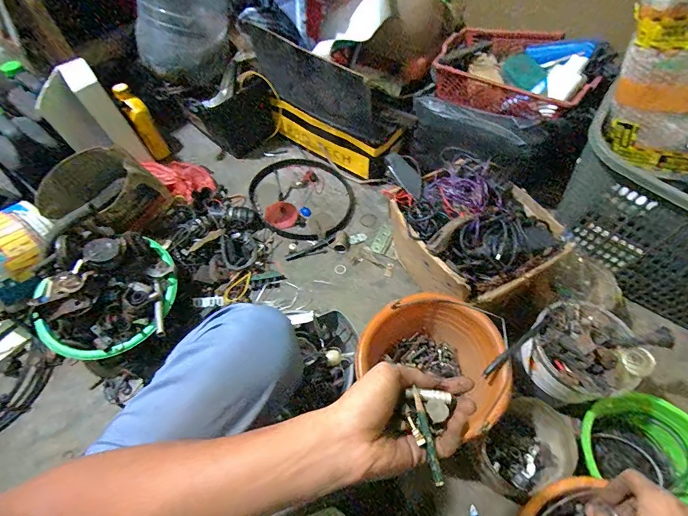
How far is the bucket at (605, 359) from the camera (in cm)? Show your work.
Edges: (520, 347), (672, 346)
Real span: about 27.6 cm
Apparent span = sqrt((672 - 520)^2 + (347 - 346)^2) = 152 px
Focal length: about 360 px
Distance = focal length * real span / apparent span = 360 * 27.6 / 152 = 65.4 cm
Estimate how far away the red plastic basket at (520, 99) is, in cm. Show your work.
Edges: (431, 69), (602, 78)
Real span: about 42.5 cm
Apparent span = sqrt((602 - 431)^2 + (78 - 69)^2) = 171 px
Distance = focal length * real span / apparent span = 360 * 42.5 / 171 = 89.5 cm
